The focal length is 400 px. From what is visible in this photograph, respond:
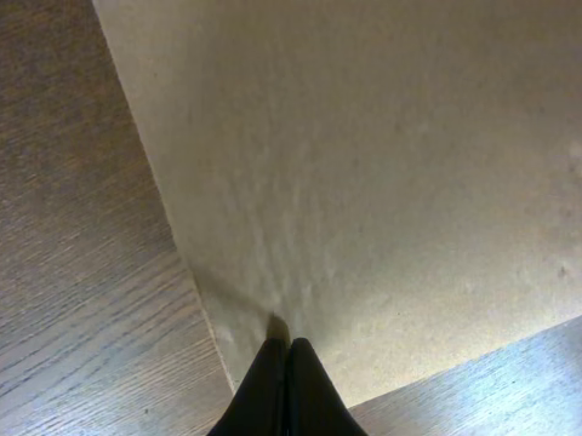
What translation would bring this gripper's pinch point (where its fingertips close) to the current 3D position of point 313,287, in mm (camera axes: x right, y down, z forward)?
(10, -3, 78)

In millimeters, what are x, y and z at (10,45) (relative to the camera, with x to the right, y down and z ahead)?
(-107, -66, 150)

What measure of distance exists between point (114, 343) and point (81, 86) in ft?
0.39

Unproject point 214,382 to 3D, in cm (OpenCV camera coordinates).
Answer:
(-4.1, 8.7, 20.8)

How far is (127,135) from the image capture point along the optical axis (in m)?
0.17

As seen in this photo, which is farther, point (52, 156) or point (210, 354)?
point (210, 354)

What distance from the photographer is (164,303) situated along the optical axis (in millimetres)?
190

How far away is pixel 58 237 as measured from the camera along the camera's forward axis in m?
0.17

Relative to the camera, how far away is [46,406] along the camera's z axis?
0.19m

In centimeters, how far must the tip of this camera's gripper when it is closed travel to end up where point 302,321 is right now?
7.9

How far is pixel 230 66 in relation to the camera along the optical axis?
15.0 cm

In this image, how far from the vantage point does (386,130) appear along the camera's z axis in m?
0.17

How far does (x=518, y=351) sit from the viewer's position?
0.25 meters

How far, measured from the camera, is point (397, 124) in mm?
167

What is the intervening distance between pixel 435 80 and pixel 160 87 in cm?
11.3

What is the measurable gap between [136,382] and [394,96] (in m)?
0.18

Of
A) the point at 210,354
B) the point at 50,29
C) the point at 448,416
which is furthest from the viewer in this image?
the point at 448,416

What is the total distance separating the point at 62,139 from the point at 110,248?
1.99 inches

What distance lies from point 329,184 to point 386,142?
0.100 ft

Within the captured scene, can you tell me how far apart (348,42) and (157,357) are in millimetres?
171

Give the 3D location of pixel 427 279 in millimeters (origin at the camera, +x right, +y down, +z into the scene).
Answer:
(65, 29, 186)

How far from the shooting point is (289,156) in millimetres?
161

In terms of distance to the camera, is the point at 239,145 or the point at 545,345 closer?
the point at 239,145

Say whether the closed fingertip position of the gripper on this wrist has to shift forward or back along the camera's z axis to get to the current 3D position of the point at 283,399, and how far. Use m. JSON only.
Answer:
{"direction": "back", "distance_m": 0.019}

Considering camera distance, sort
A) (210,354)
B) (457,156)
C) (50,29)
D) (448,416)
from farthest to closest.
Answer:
1. (448,416)
2. (210,354)
3. (457,156)
4. (50,29)

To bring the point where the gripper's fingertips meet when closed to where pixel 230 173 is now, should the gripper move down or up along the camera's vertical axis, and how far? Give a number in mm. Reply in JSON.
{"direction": "up", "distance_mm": 52}

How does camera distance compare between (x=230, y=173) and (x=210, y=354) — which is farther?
(x=210, y=354)
